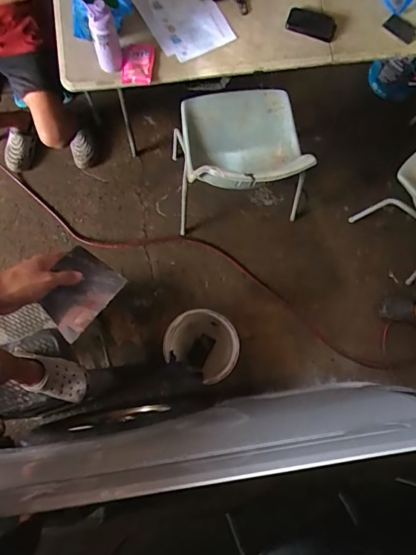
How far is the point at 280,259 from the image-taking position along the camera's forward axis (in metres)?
2.032

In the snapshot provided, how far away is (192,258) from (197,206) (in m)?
0.244

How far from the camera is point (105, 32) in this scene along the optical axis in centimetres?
124.1

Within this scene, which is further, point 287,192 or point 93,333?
point 287,192

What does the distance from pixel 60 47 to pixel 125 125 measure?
0.615 metres

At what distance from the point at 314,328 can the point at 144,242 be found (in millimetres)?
898

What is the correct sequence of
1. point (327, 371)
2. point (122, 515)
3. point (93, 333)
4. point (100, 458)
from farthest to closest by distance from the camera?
point (327, 371) → point (93, 333) → point (100, 458) → point (122, 515)

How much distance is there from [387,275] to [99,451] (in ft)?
5.126

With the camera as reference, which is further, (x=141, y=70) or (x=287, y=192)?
(x=287, y=192)

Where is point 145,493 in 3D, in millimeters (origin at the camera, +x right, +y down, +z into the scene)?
(-149, 521, 1020)

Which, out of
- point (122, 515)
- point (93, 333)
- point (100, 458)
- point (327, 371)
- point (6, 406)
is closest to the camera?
point (122, 515)

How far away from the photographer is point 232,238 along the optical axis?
2.017 meters

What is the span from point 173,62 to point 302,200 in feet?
2.974

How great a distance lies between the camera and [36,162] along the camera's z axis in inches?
81.14

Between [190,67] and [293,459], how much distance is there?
1.182 meters

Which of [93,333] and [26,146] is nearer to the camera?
[93,333]

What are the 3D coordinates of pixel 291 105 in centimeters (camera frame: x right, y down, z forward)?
(32.4, -66.9, 170.2)

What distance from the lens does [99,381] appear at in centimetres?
189.1

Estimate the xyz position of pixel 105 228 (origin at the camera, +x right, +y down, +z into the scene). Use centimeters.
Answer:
(-49.3, -23.5, 206.5)

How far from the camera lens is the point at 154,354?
1985 millimetres

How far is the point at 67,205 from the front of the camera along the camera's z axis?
2053mm

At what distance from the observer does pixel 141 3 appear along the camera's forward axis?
1435mm

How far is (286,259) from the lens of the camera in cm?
202.9
